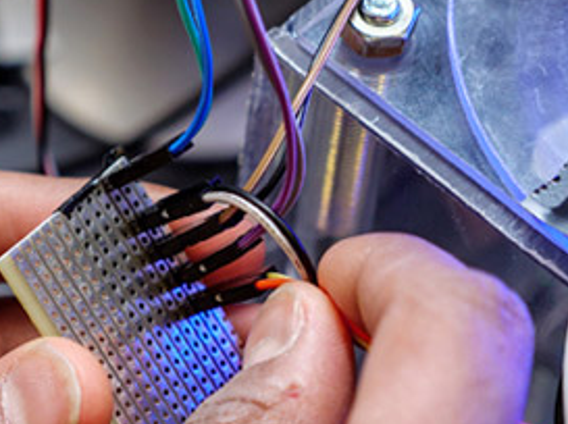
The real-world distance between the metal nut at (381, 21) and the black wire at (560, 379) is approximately 2.6 inches.
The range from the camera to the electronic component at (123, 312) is 11.4 inches.
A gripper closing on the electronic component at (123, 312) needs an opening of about 1.1 inches.
